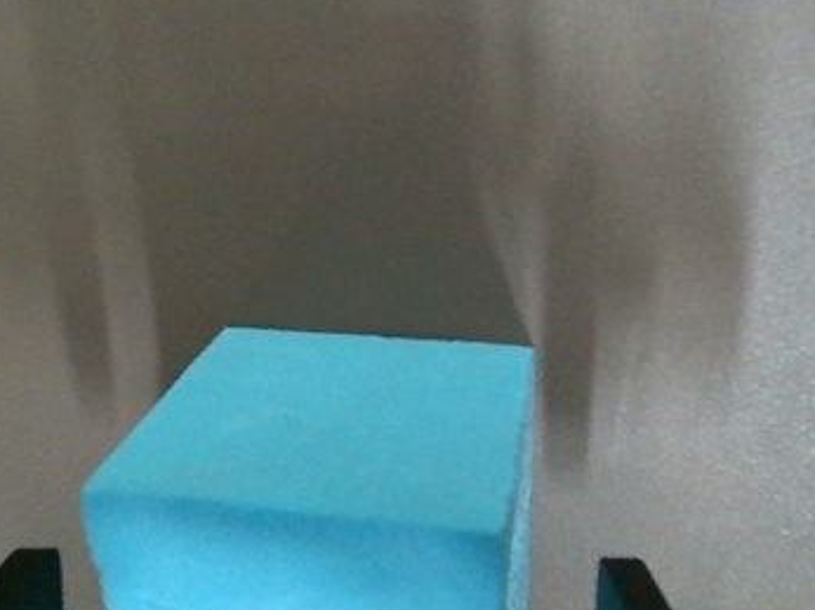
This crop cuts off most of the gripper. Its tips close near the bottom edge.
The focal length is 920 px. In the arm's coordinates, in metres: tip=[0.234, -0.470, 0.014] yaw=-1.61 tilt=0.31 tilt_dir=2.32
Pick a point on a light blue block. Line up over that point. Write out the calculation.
Light blue block: at (305, 521)
Where the gripper would land: (331, 604)
Error right in the image ≈ 0.008 m (as if seen from straight overhead; perspective puts the point's pixel left of the landing spot)
Error up in the image ≈ 0.042 m
Image right, in the arm's axes = (cos(yaw), sin(yaw)) = (cos(-1.61), sin(-1.61)) = (-0.039, -0.999)
Image up, in the arm's axes = (-sin(yaw), cos(yaw)) = (0.999, -0.039)
Move = error right × image right + error up × image up = 0.008 × (-0.039, -0.999) + 0.042 × (0.999, -0.039) = (0.042, -0.010) m
Goal = tip + move = (0.234, -0.470) + (0.042, -0.010) = (0.276, -0.480) m
Distance to move = √(0.042² + (-0.010)²) = 0.043 m
Lined up already (within 0.02 m)? 0.043 ≥ 0.02, so no
